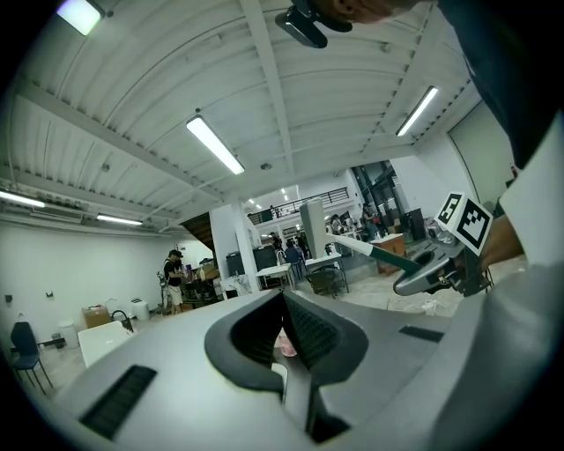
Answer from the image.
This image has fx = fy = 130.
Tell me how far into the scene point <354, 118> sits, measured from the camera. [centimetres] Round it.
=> About 182 cm.
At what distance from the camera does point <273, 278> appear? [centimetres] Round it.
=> About 322 cm.
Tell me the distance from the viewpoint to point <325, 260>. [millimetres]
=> About 2560 mm.
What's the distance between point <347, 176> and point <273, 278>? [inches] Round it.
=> About 167 in.
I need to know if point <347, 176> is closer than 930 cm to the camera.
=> Yes.
